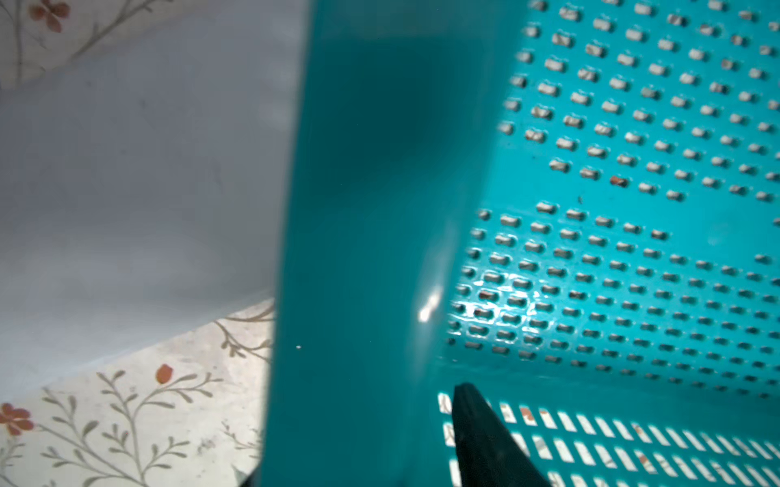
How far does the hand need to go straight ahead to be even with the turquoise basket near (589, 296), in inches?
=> 1.8 in
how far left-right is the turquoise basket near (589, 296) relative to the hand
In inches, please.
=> 3.9 in right
